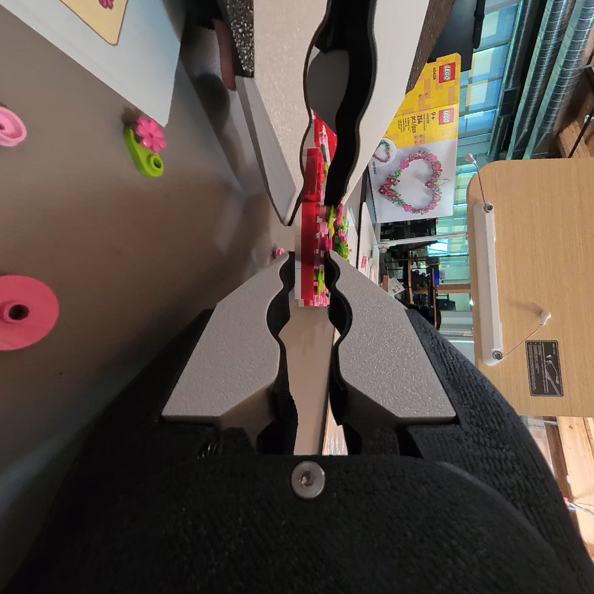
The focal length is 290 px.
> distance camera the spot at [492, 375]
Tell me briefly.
Around 367 mm.
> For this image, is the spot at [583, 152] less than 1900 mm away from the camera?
No.
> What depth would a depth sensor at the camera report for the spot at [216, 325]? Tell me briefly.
The camera is 92 mm from the spot at [216, 325].
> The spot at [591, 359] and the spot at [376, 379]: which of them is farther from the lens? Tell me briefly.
the spot at [591, 359]
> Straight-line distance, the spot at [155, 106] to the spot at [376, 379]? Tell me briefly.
About 114 mm.
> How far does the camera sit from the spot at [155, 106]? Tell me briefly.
99 mm from the camera.
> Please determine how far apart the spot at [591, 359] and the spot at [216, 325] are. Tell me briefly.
~483 mm
